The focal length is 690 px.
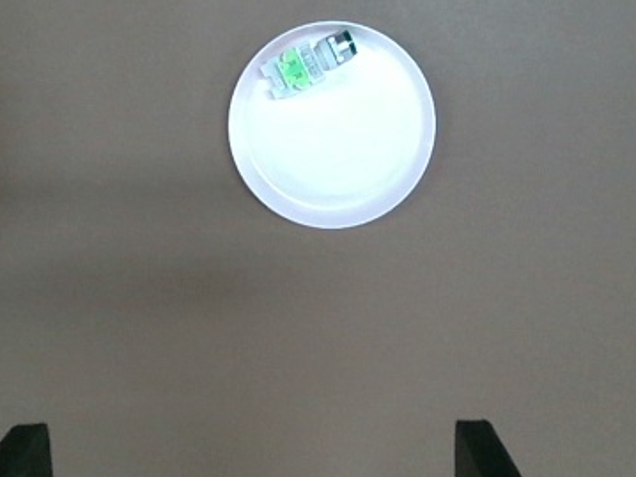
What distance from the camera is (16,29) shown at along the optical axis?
60.0 cm

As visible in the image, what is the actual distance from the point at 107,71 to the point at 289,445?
402 millimetres

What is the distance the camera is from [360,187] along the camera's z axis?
63.6 centimetres

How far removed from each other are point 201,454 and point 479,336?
0.981ft

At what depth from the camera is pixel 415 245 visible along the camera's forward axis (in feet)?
2.143

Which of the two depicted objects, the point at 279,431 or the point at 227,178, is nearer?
the point at 227,178

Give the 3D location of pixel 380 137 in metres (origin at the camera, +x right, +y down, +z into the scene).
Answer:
(0.057, -0.093, 0.627)

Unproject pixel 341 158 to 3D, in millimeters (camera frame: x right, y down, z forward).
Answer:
(21, -74, 630)

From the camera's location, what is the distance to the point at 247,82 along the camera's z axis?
23.74 inches

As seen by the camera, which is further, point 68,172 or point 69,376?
point 69,376

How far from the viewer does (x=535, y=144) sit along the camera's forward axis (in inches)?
24.94

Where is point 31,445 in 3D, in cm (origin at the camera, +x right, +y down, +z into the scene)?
(-5.8, 4.2, 14.0)

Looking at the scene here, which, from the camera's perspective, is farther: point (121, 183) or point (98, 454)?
point (98, 454)

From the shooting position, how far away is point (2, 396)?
68.0cm

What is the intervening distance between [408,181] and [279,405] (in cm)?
25.4

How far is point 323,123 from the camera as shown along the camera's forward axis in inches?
24.52

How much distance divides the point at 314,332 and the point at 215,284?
10.6 centimetres

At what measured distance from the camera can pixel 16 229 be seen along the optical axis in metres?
0.642

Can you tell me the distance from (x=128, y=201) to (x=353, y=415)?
0.302m

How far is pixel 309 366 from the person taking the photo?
678mm

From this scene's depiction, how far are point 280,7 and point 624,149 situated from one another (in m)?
0.342
